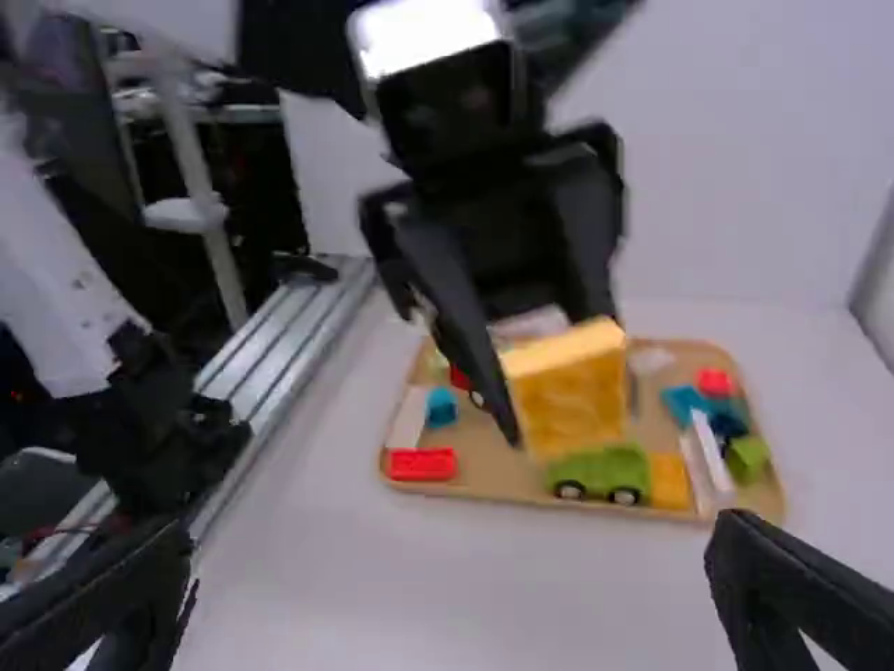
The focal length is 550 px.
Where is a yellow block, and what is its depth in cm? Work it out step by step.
Location: (668, 469)
Opposite edges: (652, 482), (687, 481)
Size in the image = sqrt((687 - 652)^2 + (482 - 481)^2) = 35 px
True size: about 3.2 cm
Distance = focal length * true size / size in the image = 550 * 3.2 / 35 = 50.3 cm
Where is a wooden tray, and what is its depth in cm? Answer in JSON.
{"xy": [497, 471], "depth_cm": 54.1}
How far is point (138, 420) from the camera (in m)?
0.386
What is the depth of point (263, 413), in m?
0.585
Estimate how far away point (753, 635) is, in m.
0.082
